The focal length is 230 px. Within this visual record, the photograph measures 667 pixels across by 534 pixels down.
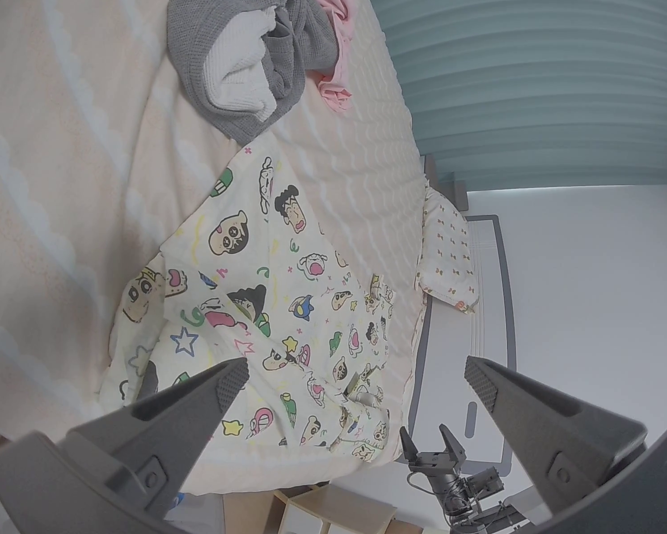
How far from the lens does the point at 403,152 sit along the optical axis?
82.4 centimetres

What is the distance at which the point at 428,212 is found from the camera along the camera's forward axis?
3.789 feet

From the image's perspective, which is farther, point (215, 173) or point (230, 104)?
point (215, 173)

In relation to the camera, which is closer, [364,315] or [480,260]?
[364,315]

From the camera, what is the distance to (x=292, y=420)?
0.880 feet

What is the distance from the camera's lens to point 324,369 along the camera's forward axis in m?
0.371

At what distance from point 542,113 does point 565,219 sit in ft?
2.279

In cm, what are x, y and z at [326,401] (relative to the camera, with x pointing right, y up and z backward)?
(-1.5, -21.3, -34.4)

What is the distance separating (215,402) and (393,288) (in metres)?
0.648

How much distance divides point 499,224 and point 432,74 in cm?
103.5

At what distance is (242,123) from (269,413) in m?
0.325

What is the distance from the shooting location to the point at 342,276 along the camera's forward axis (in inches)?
15.59

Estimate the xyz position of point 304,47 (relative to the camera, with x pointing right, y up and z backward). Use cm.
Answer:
(-4.8, 30.3, -24.1)

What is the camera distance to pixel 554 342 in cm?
77.0

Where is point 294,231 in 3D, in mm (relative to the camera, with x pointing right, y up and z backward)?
(-52, 46, -304)

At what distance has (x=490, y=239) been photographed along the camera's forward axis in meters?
1.243

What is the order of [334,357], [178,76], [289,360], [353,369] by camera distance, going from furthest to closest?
[353,369]
[334,357]
[289,360]
[178,76]

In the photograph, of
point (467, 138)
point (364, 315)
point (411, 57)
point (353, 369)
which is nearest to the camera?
point (353, 369)

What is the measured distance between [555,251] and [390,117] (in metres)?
1.218

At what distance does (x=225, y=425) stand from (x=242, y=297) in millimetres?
139

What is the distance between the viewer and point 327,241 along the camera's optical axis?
0.369m

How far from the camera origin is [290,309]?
0.297m

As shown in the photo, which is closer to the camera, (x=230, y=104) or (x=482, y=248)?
(x=230, y=104)
